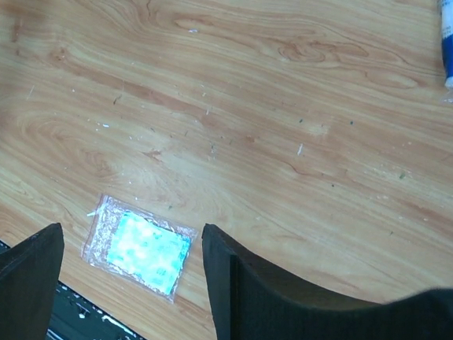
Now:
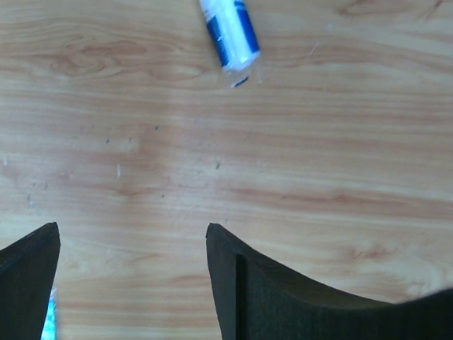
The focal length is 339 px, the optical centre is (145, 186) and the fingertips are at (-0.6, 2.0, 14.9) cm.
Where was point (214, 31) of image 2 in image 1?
[452, 43]
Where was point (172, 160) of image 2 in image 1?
[356, 155]
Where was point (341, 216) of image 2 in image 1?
out of view
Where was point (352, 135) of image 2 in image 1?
out of view
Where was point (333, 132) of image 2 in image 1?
out of view
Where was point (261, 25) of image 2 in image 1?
out of view
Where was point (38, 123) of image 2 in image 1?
[247, 90]
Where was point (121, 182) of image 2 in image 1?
[298, 160]
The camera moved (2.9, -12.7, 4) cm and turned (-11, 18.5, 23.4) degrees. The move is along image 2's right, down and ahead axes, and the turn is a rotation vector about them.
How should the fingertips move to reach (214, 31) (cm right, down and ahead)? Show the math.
Match in image 1: (452, 43)
Lens distortion: small
Without the rotation = (452, 43) rotated by (11, -18.5, -23.4) degrees = (237, -92)
Parallax in y = -92 - 31 = -123 px
Pixels from centre = -92 - 186 = -278 px
Depth = (focal length * move down - pixels from centre * move ahead) / parallax = (339 * (-12.7) - (-278) * 4) / (-123) = (-4305.3 - (-1112)) / (-123) = -3193.3 / (-123) = 26.0 cm
Right of the camera = (x - centre x) * depth / focal length = (214 - 145) * 26.0 / 339 = 5.3 cm
Down from the camera = (y - centre y) * depth / focal length = (31 - 186) * 26.0 / 339 = -11.9 cm
From the fingertips = (right, down, depth) - fingertips = (5.3, -11.9, 26.0) - (-0.6, 2.0, 14.9) = (5.9, -13.9, 11.1) cm
Would the fingertips close on that exact spot? no
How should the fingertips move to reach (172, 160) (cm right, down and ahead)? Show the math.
Match in image 1: (356, 155)
Lens distortion: small
Without the rotation = (356, 155) rotated by (11, -18.5, -23.4) degrees = (196, 41)
Parallax in y = 41 - 160 = -119 px
Pixels from centre = 41 - 186 = -145 px
Depth = (focal length * move down - pixels from centre * move ahead) / parallax = (339 * (-12.7) - (-145) * 4) / (-119) = (-4305.3 - (-580)) / (-119) = -3725.3 / (-119) = 31.3 cm
Right of the camera = (x - centre x) * depth / focal length = (172 - 145) * 31.3 / 339 = 2.5 cm
Down from the camera = (y - centre y) * depth / focal length = (160 - 186) * 31.3 / 339 = -2.4 cm
From the fingertips = (right, down, depth) - fingertips = (2.5, -2.4, 31.3) - (-0.6, 2.0, 14.9) = (3.1, -4.4, 16.4) cm
Would the fingertips close on that exact spot? no
